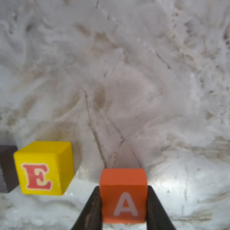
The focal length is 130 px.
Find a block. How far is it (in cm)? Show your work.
Pixel: (123, 196)
Edges: (100, 196), (146, 196)
Size in pixels = 146 − 100 = 46 px
Actual size ≈ 2.9 cm
Distance from the camera = focal length × actual size ÷ size in pixels = 130 × 2.9 ÷ 46 = 8.2 cm
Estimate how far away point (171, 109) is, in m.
0.09
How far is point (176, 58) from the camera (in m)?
0.08
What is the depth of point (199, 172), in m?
0.10
